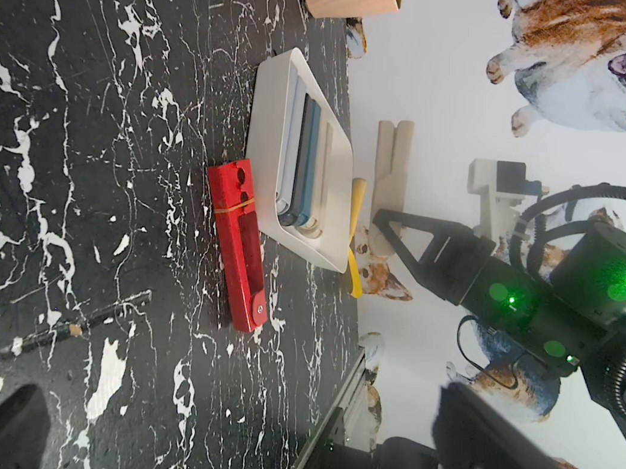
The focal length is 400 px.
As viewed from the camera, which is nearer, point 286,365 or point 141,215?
point 141,215

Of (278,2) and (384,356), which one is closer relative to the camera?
(278,2)

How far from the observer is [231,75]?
0.360m

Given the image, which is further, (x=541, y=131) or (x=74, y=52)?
(x=541, y=131)

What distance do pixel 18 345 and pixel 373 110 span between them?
76.1 cm

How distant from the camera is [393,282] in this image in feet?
2.858

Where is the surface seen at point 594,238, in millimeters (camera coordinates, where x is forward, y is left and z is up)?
(372, -220, 1)

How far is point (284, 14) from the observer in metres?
0.478

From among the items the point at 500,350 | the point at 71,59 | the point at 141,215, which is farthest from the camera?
the point at 500,350

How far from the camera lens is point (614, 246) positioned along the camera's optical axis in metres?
0.363

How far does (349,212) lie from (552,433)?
533 millimetres

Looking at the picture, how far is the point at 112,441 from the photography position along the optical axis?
241 millimetres

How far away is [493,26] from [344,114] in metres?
0.294

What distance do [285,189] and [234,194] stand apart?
78 mm

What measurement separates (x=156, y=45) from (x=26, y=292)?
174mm

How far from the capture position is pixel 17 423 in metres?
0.078

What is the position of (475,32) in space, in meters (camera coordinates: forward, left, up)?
(0.755, -0.289, 0.349)

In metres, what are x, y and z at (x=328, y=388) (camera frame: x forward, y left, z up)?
(0.666, -0.014, -0.216)

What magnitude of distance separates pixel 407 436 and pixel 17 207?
88.7 cm

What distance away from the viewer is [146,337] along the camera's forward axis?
0.867 ft

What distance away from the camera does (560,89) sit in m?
0.740

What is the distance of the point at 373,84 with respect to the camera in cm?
82.6

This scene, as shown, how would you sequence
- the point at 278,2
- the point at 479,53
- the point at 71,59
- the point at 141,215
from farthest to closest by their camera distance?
1. the point at 479,53
2. the point at 278,2
3. the point at 141,215
4. the point at 71,59
